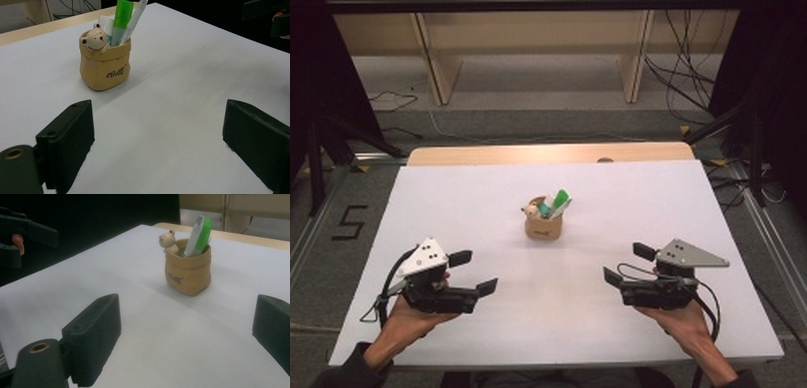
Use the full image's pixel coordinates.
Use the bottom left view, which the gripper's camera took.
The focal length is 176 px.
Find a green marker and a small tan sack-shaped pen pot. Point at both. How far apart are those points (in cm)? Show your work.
Green marker: at (205, 233), depth ≈ 24.1 cm
Small tan sack-shaped pen pot: at (188, 270), depth ≈ 27.8 cm
Difference in the image plane ≈ 5.0 cm
Depth difference = 27.8 - 24.1 = 3.7 cm
Distance = √(difference in the image plane² + depth difference²) = √(5.0² + 3.7²) = 6.2 cm
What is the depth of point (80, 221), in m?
0.848
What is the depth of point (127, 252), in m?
0.490
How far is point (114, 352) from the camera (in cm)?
24.2
